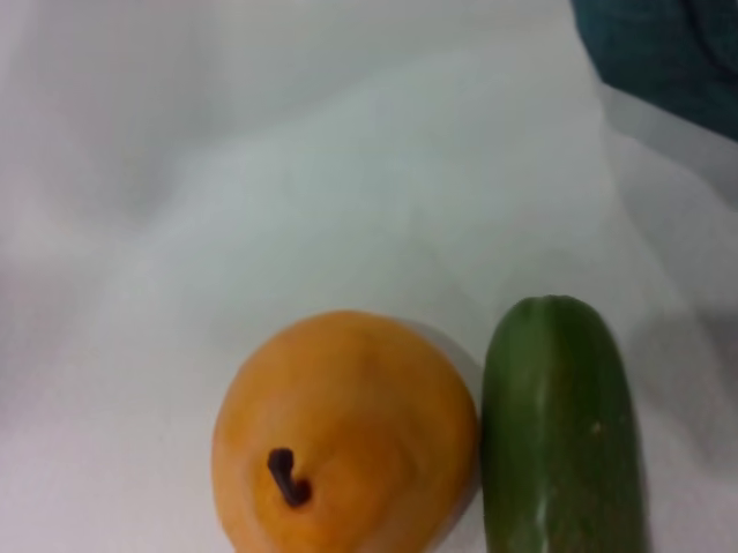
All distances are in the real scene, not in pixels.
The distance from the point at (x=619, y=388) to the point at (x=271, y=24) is 17.2 cm.
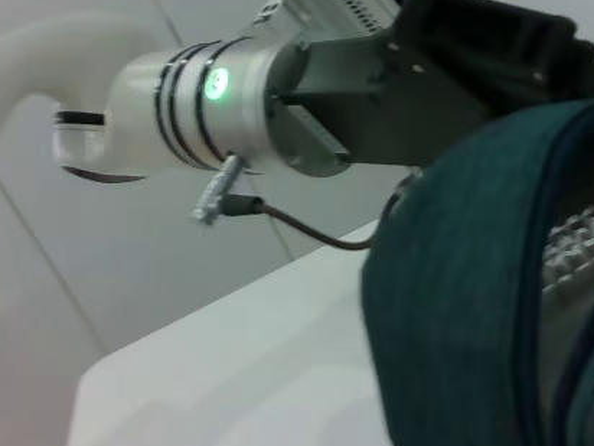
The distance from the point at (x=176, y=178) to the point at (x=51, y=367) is 39.2 cm.
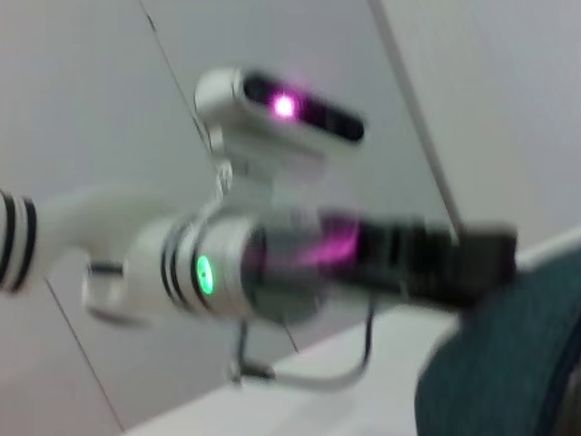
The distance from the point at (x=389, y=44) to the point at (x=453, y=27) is 24.5 cm.
